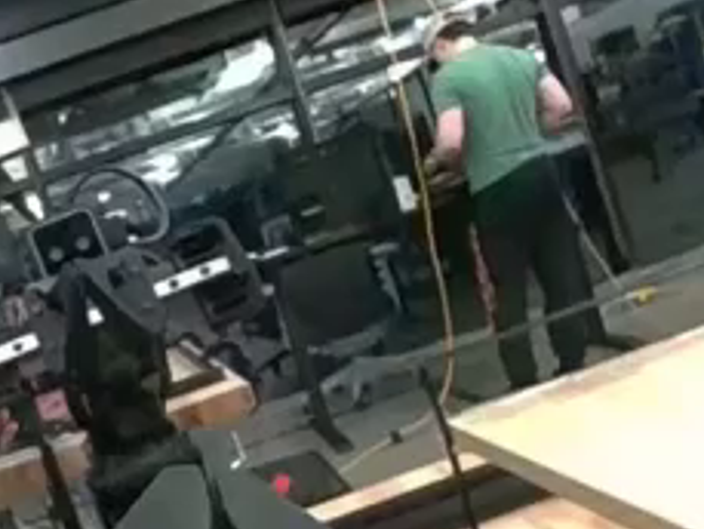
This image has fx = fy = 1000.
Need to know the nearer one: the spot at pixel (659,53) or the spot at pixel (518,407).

The spot at pixel (518,407)

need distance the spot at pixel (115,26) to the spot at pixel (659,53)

About 2.20 metres

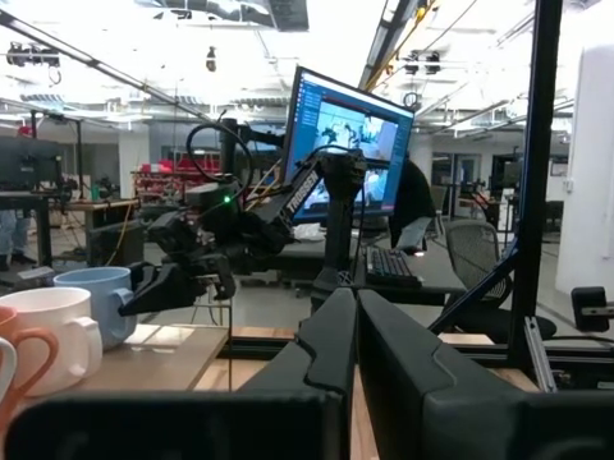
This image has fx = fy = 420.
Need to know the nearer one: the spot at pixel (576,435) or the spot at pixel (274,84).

The spot at pixel (576,435)

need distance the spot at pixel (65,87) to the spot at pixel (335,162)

About 5.07 metres

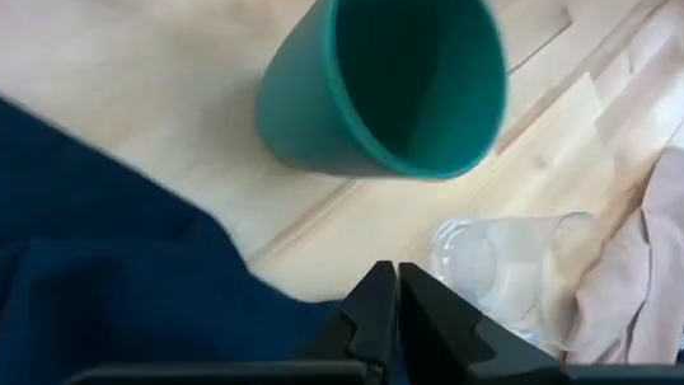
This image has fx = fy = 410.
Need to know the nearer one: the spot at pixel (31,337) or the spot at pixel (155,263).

The spot at pixel (31,337)

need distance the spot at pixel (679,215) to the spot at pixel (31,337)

About 0.51 metres

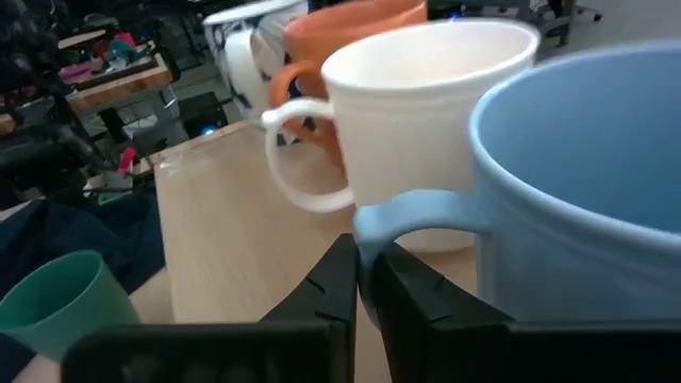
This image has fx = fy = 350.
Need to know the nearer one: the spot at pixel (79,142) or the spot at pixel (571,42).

The spot at pixel (79,142)

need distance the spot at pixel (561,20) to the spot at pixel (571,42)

About 0.21 metres

